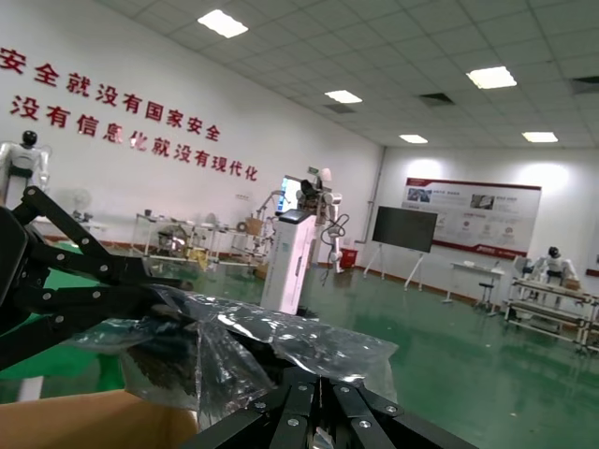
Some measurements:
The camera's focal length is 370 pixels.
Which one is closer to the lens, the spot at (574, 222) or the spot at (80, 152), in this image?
The spot at (80, 152)
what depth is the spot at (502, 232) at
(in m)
6.65 m
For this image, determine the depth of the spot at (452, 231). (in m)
7.11 m
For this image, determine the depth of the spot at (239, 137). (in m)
6.49 m
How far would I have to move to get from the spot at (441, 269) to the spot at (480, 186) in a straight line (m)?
1.73 m
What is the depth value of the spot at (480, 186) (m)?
6.79 m
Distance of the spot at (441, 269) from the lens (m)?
7.10 m
